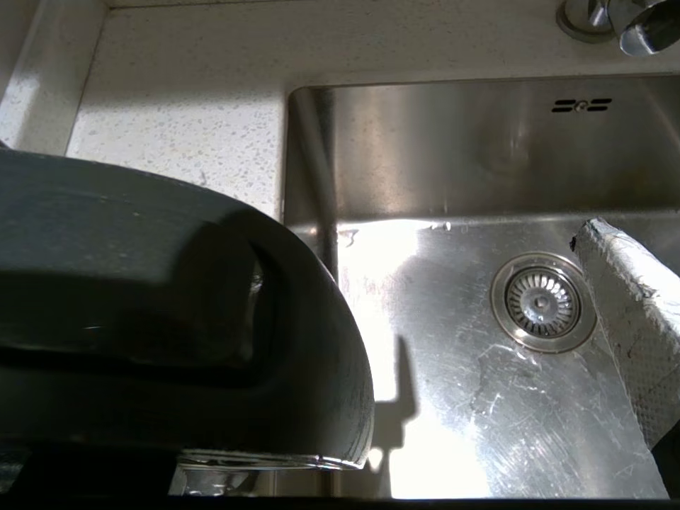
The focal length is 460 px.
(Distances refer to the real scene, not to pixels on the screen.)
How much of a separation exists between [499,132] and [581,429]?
0.309m

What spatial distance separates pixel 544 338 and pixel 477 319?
2.94 inches

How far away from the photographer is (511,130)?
430 mm

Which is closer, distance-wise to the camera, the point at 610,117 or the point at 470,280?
the point at 610,117

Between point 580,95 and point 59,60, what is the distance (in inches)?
16.55

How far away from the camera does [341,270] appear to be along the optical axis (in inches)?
21.25

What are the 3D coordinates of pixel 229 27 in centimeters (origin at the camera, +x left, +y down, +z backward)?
(9.6, -19.7, -40.6)

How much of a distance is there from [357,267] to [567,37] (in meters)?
0.306

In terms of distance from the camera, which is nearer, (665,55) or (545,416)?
(665,55)

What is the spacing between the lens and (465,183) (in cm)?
49.9

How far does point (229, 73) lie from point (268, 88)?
0.037 meters

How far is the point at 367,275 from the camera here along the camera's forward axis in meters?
0.536

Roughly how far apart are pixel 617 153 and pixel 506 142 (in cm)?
12.0

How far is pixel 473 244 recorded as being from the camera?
0.546 metres

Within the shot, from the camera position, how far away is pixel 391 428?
465 millimetres

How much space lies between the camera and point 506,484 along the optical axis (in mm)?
436

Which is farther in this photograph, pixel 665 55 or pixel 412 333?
pixel 412 333

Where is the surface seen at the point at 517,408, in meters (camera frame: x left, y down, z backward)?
(-0.183, 0.159, -0.467)

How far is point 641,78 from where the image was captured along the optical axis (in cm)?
37.6

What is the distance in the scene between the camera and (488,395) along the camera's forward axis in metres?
0.474

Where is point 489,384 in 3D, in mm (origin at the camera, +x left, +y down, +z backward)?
(-158, 136, -478)
